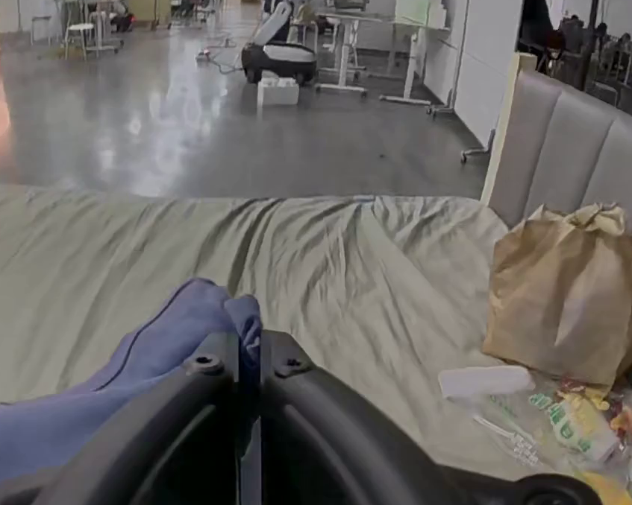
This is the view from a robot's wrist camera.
Which one is more distant from the lens: the surface at (300,232) or the surface at (144,78)?
[a] the surface at (300,232)
[b] the surface at (144,78)
Answer: [b] the surface at (144,78)
how far away is the surface at (459,250) from the camera in this shot
Round it.
Answer: 3 feet
What distance separates the surface at (289,50) from the surface at (459,250)?
[a] 18 feet
[b] 11 feet
Answer: [b] 11 feet
Distance from the surface at (141,128) to the surface at (351,156)?
[a] 10 feet
[b] 5 feet
[c] 42 feet
[d] 20 feet
Answer: [b] 5 feet
Report the depth value at the surface at (289,50).
[a] 21 feet
[b] 37 feet
[c] 12 feet
Answer: [c] 12 feet
the camera and the surface at (141,128) less than 20 feet apart?
[a] No
[b] Yes
Answer: [b] Yes
Give the depth of the surface at (351,156) relative to the camera.
[a] 5 feet
[b] 8 feet
[c] 3 feet
[d] 14 feet
Answer: [b] 8 feet
What's the spatial distance between the surface at (144,78) and the surface at (300,232)?
[a] 37 feet
[b] 26 feet
[c] 12 feet
[d] 18 feet
Answer: [c] 12 feet
